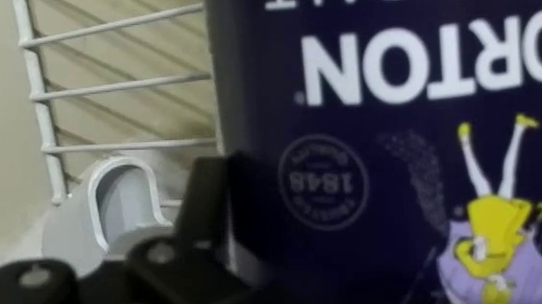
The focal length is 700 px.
- Range to the spot at pixel 483,81? Use centimetres. Just the number.
= 12.5
- Relative to the camera, is the spot at pixel 235,97 nearer than the canister at 399,58? Return a boolean.
= False
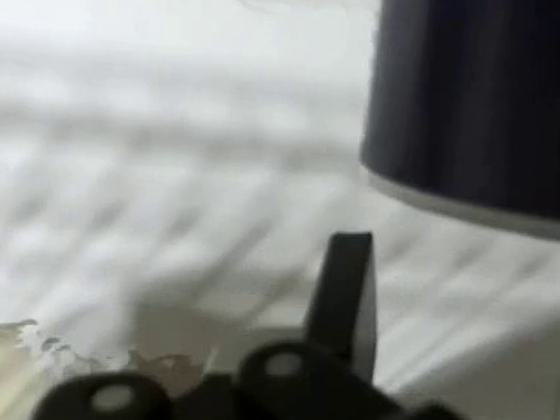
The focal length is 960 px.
- Range to the spot at pixel 193,191? Use centimetres. Just the number.
= 45.3
- Relative to the camera, is the spot at pixel 26,176 nearer than the spot at pixel 212,399? Return a boolean.
= False
